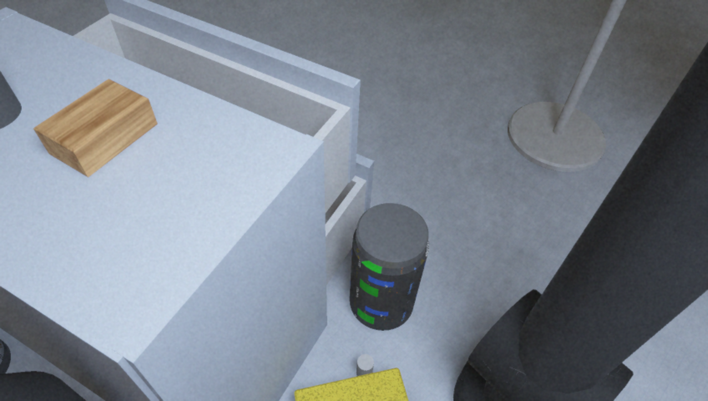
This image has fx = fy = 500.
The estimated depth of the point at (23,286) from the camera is 10.6 inches.
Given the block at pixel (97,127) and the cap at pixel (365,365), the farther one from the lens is the cap.
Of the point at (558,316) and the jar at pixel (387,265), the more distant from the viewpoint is the jar at pixel (387,265).
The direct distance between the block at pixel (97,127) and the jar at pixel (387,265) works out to 10.3 inches.
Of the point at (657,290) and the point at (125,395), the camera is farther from the point at (125,395).
